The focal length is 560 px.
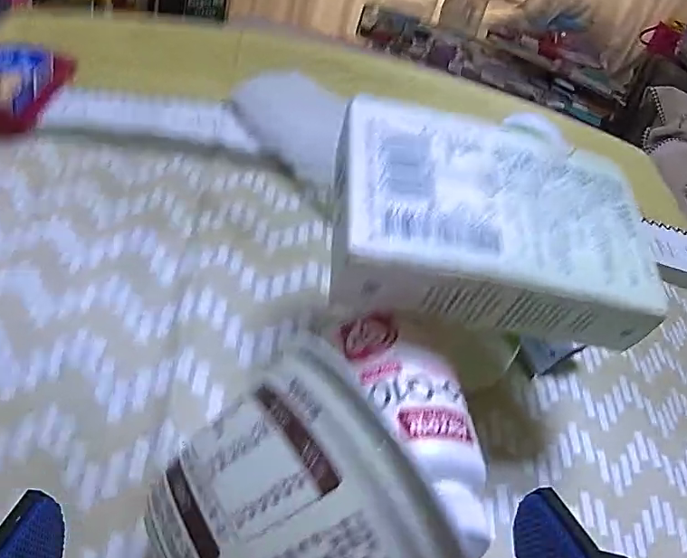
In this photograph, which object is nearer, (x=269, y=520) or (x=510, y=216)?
(x=269, y=520)

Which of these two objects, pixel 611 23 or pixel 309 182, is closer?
pixel 309 182

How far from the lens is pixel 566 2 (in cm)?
242.4

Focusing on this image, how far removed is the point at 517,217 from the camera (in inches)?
6.84

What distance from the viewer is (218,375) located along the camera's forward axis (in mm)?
198

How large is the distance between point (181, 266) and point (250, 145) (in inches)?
4.54

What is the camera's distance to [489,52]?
7.885 feet

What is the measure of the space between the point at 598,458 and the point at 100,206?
257 mm

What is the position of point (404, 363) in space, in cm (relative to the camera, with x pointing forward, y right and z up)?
(15.4, 1.7, -2.3)

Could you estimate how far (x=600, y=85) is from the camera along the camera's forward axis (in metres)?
2.335

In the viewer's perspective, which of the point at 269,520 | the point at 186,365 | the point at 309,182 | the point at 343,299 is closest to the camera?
the point at 269,520

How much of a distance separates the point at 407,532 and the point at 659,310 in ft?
0.427

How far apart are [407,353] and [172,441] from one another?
0.271ft

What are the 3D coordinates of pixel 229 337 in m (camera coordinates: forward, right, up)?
(0.213, -0.044, -0.022)

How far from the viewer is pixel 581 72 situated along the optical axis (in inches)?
92.45

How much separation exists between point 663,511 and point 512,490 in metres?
0.083

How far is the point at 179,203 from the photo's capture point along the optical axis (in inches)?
10.59

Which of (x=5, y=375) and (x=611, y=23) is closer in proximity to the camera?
(x=5, y=375)

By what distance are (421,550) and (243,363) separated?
0.133 m

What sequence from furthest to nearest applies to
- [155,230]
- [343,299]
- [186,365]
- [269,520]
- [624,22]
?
[624,22]
[155,230]
[186,365]
[343,299]
[269,520]

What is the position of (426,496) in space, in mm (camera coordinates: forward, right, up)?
(86, 14, -35)

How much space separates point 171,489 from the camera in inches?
4.10

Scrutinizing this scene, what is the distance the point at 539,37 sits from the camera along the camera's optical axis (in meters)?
2.485
